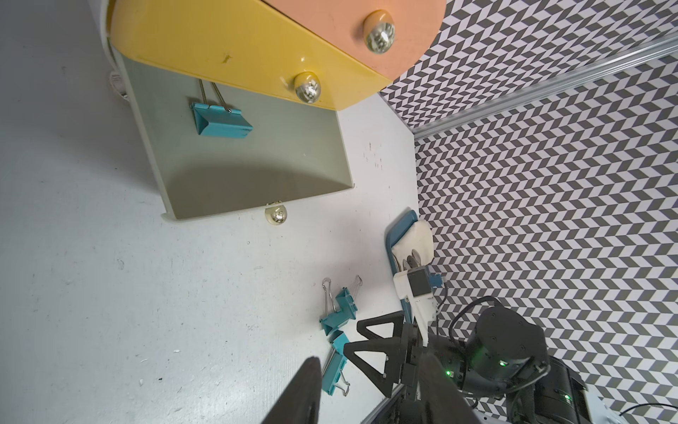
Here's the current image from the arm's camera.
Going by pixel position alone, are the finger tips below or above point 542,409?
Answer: Above
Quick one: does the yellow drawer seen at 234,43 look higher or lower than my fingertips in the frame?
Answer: Higher
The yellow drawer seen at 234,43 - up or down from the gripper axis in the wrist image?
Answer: Up
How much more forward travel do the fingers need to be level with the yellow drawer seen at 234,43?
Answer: Approximately 11.9 cm
